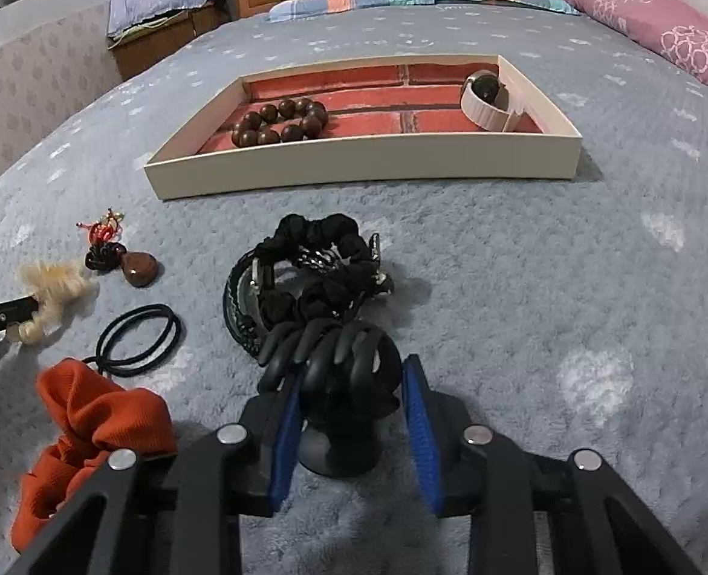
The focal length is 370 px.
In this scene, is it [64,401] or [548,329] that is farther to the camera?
[548,329]

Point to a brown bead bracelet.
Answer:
(280, 122)

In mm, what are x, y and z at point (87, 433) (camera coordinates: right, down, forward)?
(-98, 56, 104)

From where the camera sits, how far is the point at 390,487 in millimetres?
115

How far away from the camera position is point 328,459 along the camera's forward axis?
0.115 meters

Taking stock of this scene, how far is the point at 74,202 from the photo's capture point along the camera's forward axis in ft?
1.045

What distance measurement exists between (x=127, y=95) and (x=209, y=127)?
1.937ft

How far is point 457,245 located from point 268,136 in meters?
0.187

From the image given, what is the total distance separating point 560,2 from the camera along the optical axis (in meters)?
0.979

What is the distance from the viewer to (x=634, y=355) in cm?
12.9

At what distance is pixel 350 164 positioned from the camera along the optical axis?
0.240 meters

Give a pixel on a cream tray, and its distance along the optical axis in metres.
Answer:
[364,167], 0.241 metres

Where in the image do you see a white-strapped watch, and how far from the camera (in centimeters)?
[485, 104], 25.2 centimeters

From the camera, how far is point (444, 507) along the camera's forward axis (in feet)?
0.208

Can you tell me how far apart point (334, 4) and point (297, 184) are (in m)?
1.382

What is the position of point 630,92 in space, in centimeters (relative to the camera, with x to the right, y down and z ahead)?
(37.3, -25.4, 34.3)

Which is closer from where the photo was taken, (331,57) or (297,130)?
(297,130)

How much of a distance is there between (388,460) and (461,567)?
4.8cm

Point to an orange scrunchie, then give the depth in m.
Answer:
(92, 433), 0.105 m

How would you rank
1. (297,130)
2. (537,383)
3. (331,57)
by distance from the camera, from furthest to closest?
(331,57) → (297,130) → (537,383)

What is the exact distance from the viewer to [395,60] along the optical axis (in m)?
0.382
